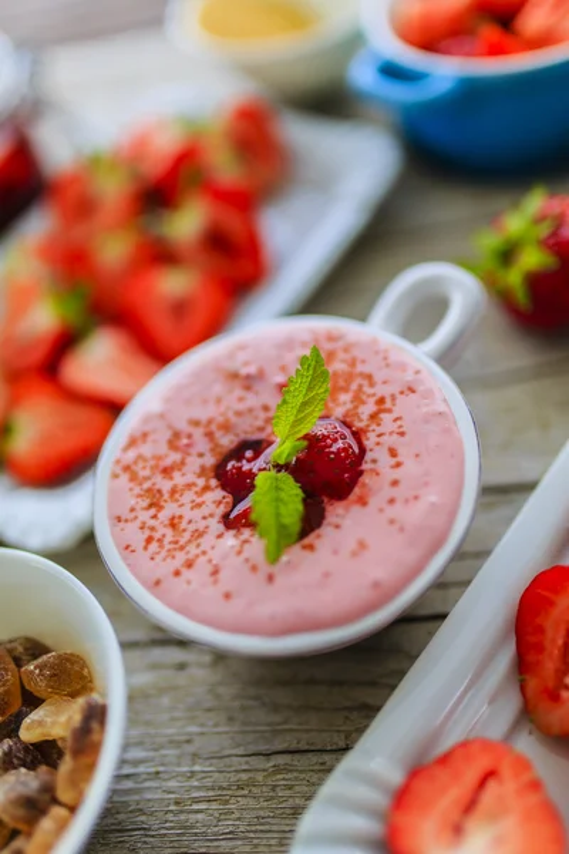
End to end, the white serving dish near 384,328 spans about 0.11m.
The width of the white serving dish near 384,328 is 0.08m.
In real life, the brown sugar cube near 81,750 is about 0.02m long.
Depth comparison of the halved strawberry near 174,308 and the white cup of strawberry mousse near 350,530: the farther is the halved strawberry.
